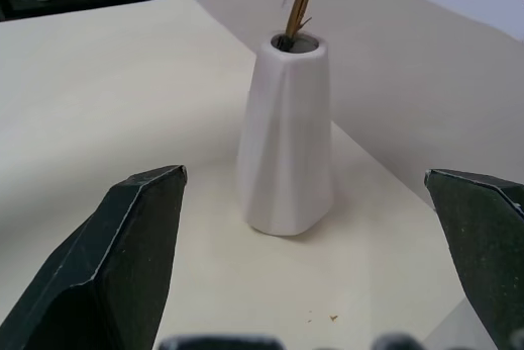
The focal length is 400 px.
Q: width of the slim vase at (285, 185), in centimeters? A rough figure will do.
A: approximately 6 centimeters
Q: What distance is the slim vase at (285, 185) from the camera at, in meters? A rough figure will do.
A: approximately 0.28 meters
